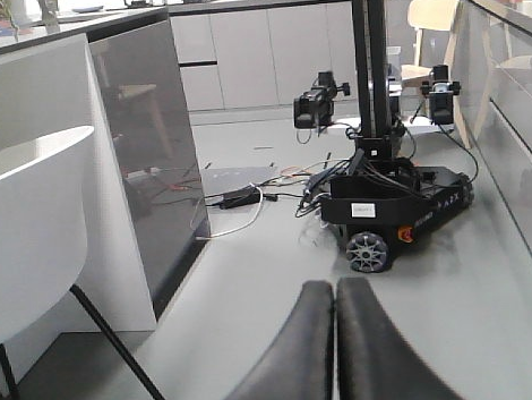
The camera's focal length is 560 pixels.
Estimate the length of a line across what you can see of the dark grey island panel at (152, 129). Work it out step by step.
Actual size ≈ 87.9 cm
Edge pixels: (128, 32), (186, 267)
Size in pixels = √((186 − 128)² + (267 − 32)²) = 242 px
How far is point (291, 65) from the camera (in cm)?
403.3
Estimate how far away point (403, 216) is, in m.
1.93
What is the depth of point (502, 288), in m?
1.80
